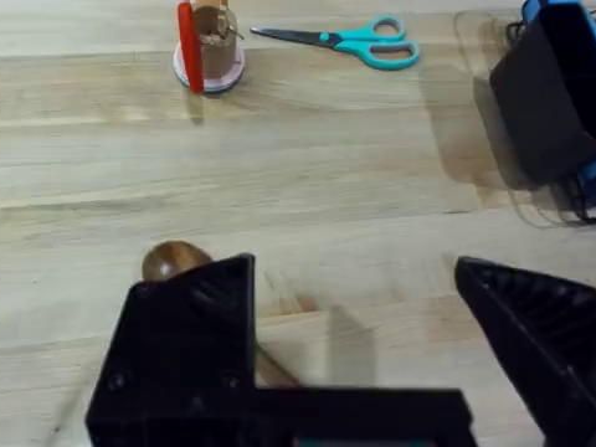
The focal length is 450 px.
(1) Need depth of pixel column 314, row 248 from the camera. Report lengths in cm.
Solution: 48.1 cm or so.
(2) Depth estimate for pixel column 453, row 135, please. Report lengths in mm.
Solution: Approximately 561 mm.
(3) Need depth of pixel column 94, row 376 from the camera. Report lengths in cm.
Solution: About 39.9 cm from the camera.
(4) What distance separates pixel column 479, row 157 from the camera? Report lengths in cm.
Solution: Estimated at 55.8 cm.
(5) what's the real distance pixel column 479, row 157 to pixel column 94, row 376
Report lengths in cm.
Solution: roughly 48.3 cm
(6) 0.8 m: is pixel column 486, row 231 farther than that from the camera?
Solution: no
